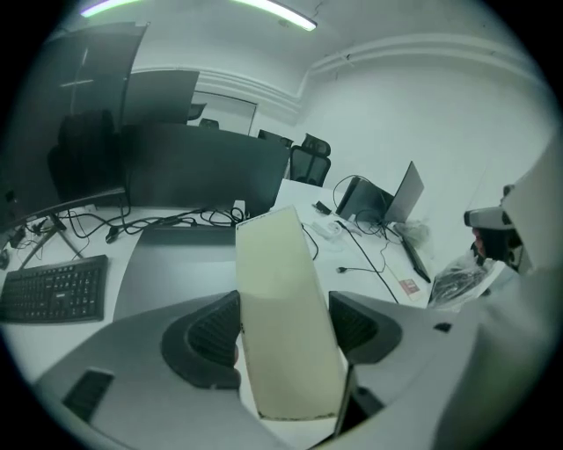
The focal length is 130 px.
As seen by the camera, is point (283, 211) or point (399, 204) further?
point (399, 204)

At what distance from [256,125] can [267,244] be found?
3.559 meters

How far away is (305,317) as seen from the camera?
69mm

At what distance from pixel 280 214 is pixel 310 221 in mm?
506

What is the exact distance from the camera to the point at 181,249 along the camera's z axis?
0.789ft

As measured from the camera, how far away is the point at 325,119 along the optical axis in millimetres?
2048

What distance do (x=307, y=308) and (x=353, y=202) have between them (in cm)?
70.2

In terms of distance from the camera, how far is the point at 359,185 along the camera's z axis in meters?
0.594

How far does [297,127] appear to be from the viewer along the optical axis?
278.4 centimetres

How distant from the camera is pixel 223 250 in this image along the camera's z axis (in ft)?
0.917

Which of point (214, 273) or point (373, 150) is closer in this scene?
point (214, 273)

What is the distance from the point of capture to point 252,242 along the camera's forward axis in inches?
4.12

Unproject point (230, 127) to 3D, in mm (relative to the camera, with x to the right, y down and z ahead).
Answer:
(-1246, -2320, 2586)

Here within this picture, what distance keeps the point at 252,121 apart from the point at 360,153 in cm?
258.0

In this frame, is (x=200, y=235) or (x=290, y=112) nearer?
(x=200, y=235)

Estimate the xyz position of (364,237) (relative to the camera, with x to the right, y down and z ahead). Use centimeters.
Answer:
(43.7, 6.6, 64.8)

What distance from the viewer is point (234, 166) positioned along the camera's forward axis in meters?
0.349
